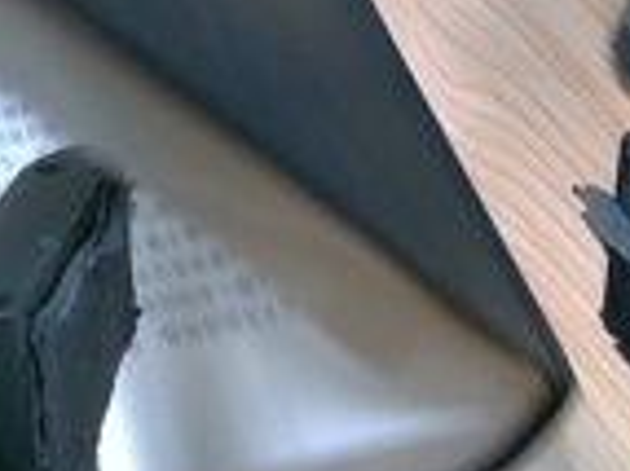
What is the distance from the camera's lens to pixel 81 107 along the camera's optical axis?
0.316 feet

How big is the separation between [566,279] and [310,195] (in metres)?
0.105

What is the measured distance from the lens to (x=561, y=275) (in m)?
0.209

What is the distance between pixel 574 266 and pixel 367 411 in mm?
72

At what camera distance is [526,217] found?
0.217m

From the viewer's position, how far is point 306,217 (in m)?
0.122

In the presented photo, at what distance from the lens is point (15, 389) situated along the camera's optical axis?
0.069m

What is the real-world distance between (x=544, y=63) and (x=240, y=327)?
0.124 m

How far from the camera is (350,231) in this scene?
0.411 ft

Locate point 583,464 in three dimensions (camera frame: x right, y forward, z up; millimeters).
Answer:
(50, 184, -42)

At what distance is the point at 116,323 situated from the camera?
0.091m

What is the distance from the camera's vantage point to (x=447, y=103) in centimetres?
23.5

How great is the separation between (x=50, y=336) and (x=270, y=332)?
9.9 cm

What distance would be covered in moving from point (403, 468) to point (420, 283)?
0.045 metres

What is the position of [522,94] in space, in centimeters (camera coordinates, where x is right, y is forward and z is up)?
(5.2, 24.1, 3.6)

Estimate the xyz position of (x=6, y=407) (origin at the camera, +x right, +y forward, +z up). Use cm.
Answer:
(-2.2, 6.9, -1.2)

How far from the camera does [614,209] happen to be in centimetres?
11.5

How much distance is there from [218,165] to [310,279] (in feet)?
0.097
